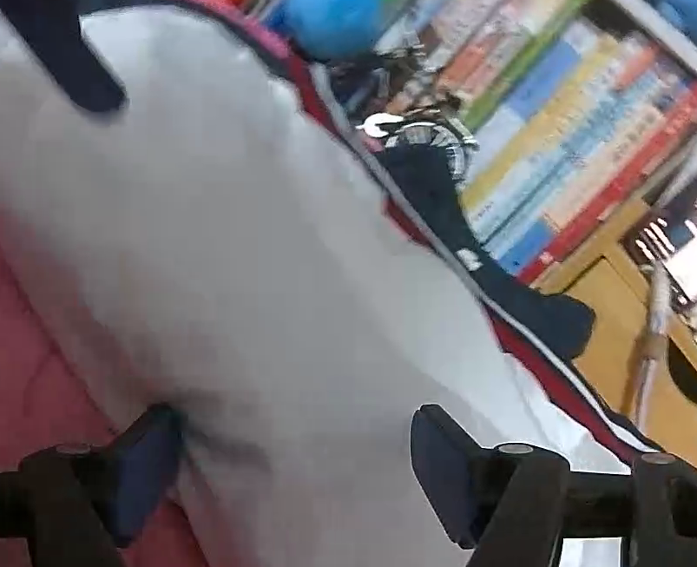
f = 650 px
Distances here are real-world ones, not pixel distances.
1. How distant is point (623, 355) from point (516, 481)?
Around 38.9 centimeters, point to point.
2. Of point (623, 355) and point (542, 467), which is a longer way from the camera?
Point (623, 355) is farther.
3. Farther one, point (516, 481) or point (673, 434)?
Point (673, 434), by depth.
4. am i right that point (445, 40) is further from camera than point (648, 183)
yes
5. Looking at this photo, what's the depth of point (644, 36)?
Its depth is about 44.8 centimeters.
